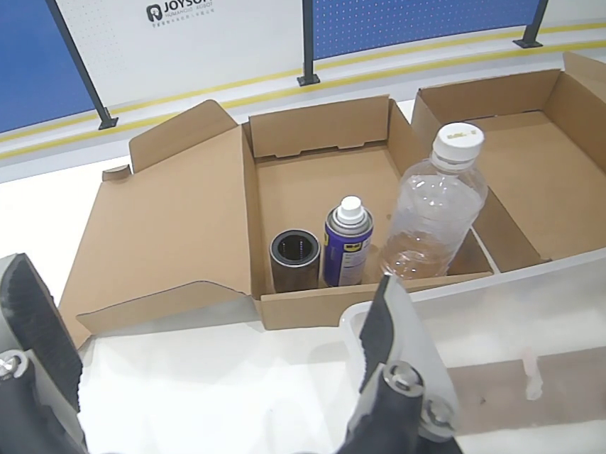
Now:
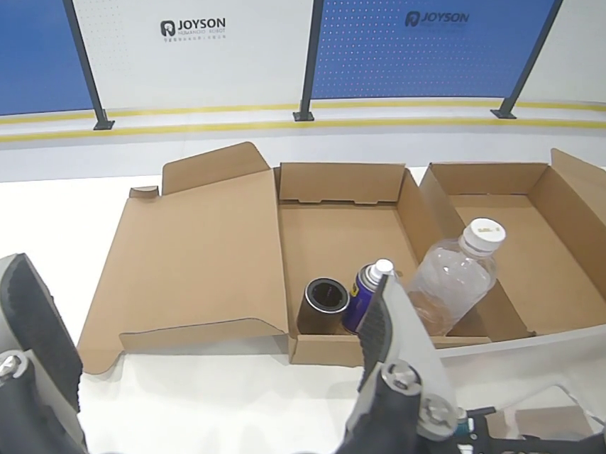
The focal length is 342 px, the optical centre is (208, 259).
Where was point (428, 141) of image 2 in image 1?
hidden
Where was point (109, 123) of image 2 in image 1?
[113, 121]
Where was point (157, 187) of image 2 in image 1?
[128, 166]
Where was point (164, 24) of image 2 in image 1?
[150, 9]
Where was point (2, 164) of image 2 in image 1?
[17, 177]
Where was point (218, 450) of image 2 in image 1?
[188, 428]
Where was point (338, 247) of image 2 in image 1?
[321, 199]
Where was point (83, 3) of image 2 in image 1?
[68, 4]
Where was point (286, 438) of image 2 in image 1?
[262, 409]
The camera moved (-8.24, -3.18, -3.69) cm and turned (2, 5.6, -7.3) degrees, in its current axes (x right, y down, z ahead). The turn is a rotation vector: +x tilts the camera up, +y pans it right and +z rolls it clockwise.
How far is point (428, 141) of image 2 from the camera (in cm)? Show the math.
Same point in image 1: hidden, so can't triangulate
Depth ≈ 213.0 cm
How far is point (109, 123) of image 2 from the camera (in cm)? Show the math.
Same point in image 1: (113, 121)
Lens distortion: small
With the camera's turn undone = (113, 121) rotated by (-2, -5.6, 7.3) degrees = (96, 118)
Disparity in x = 96 - 109 = -13 px
Pixels from centre = 96 - 208 = -112 px
Depth = (focal length * move right - pixels from centre * move ahead) / disparity = (342 * (-8.24) - (-112) * (-3.69)) / (-13) = (-2818.08 - 413.28) / (-13) = -3231.36 / (-13) = 248.6 cm
